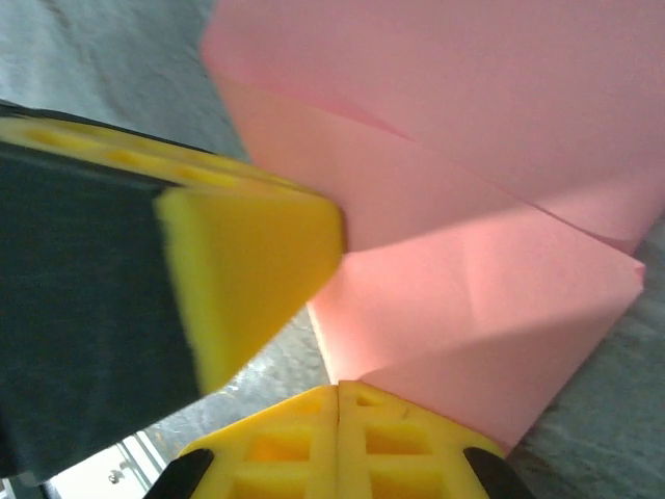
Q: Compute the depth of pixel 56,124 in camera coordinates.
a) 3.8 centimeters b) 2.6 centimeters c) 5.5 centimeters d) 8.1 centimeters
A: d
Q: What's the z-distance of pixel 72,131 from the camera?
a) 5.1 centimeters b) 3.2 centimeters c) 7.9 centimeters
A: c
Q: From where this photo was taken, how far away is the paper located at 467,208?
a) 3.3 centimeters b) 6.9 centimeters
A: b
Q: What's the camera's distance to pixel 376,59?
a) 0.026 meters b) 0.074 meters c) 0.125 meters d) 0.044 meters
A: b
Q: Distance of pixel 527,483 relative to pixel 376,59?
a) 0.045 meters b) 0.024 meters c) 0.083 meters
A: c
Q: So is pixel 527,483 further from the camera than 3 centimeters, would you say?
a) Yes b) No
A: a
